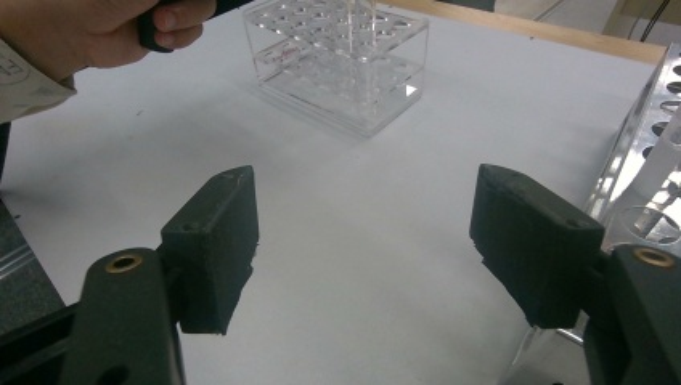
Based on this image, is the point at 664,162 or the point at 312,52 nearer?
the point at 664,162

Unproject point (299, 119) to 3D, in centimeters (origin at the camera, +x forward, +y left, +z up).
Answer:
(32.8, 3.8, 6.8)

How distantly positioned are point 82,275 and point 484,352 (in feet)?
0.813

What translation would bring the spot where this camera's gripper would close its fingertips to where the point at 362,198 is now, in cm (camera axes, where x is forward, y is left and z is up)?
(14.3, -0.7, 0.2)

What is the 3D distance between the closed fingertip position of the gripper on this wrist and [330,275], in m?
0.112

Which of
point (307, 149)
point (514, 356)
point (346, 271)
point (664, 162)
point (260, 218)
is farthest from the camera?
point (307, 149)

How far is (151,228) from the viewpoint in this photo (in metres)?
0.249

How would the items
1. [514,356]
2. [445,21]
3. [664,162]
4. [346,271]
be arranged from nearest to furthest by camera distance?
[664,162] < [514,356] < [346,271] < [445,21]

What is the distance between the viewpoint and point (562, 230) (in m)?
0.071

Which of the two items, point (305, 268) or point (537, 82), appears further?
point (537, 82)

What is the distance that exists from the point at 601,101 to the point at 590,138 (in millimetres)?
59

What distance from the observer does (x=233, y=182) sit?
0.300ft

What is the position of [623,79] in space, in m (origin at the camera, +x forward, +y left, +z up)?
(0.335, -0.274, 0.109)

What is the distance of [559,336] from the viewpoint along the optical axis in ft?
0.373

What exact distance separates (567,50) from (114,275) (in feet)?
1.518

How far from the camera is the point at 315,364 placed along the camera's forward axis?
0.179 m

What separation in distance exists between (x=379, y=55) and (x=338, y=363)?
20.7cm

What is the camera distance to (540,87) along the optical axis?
1.103 ft

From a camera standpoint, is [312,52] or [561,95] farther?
[561,95]

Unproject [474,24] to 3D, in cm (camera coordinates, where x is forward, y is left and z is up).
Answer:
(44.3, -17.2, 21.4)

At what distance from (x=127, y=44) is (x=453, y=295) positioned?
257 millimetres

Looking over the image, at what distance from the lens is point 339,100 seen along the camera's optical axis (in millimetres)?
302

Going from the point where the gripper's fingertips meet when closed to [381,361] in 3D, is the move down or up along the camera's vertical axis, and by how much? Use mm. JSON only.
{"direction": "down", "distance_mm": 80}

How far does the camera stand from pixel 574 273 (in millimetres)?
73

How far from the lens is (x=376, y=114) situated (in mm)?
312

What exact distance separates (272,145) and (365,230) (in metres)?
0.122

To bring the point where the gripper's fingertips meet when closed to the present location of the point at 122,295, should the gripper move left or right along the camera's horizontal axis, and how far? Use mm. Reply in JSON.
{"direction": "left", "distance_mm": 46}
